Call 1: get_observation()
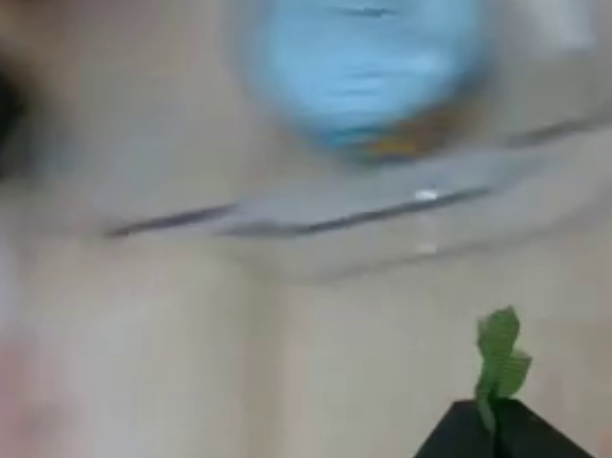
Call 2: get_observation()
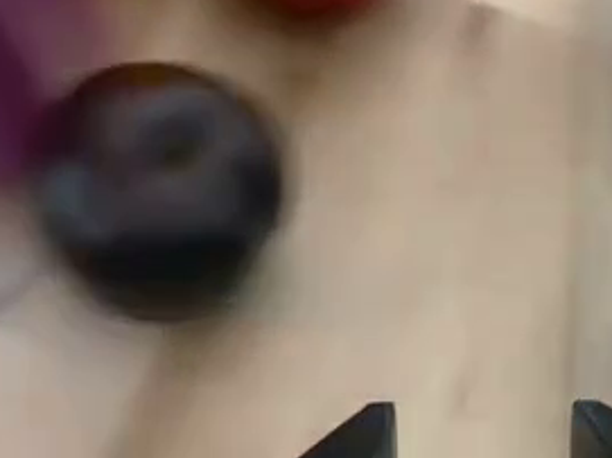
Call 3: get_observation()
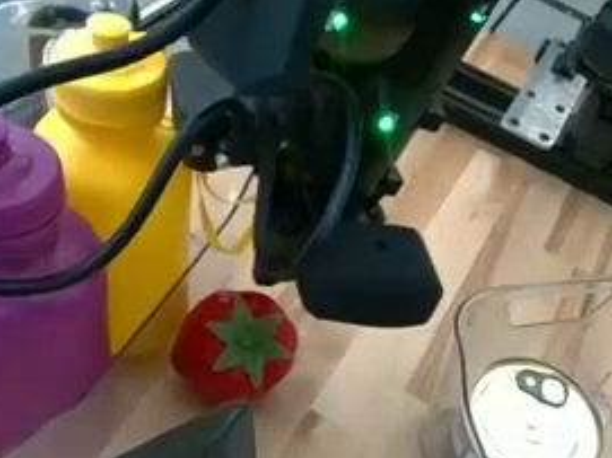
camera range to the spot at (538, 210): 599 mm
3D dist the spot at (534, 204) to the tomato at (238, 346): 320 mm
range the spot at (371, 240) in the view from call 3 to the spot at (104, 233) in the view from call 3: 123 mm
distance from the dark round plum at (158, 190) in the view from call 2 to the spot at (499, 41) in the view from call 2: 127 mm
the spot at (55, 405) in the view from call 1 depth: 299 mm
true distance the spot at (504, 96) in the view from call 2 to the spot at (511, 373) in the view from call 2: 86 mm
